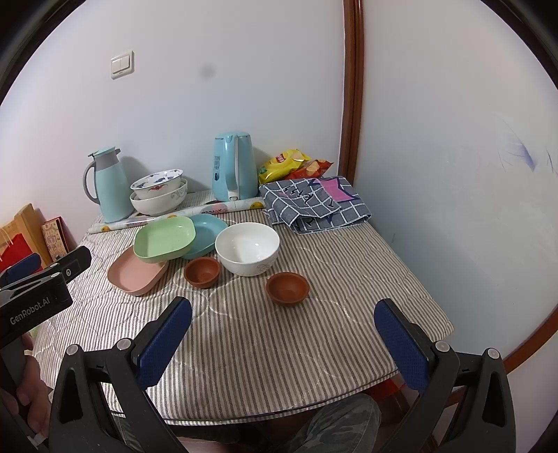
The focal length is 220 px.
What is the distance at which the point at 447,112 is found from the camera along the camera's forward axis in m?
0.32

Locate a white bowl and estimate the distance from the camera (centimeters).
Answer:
(247, 247), 44.1 centimeters

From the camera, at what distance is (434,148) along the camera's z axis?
1.315 ft

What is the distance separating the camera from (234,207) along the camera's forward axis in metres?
0.59

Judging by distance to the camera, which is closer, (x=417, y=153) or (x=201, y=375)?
(x=201, y=375)

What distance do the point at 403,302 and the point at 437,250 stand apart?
214 millimetres

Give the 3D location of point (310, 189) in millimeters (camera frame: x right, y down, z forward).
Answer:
(76, -135, 588)

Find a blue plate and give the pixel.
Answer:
(205,233)

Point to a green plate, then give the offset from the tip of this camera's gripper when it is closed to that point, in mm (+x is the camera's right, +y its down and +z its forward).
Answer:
[164, 237], offset (-275, -36, 311)

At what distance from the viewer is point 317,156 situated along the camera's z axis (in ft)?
2.57

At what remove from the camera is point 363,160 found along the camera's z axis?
0.72m

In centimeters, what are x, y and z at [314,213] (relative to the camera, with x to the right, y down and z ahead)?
(7.9, -6.1, 54.5)

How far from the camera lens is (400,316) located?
8.4cm

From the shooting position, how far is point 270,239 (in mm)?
428

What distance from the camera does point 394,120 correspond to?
50.7 centimetres

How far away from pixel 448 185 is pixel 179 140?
798 mm

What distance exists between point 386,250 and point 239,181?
436mm

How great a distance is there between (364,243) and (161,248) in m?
0.47

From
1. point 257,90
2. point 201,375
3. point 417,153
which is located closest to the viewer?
point 201,375

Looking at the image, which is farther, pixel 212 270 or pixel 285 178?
pixel 285 178

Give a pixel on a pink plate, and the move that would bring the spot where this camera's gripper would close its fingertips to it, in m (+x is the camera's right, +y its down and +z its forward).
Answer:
(134, 275), offset (-0.325, 0.046, 0.252)
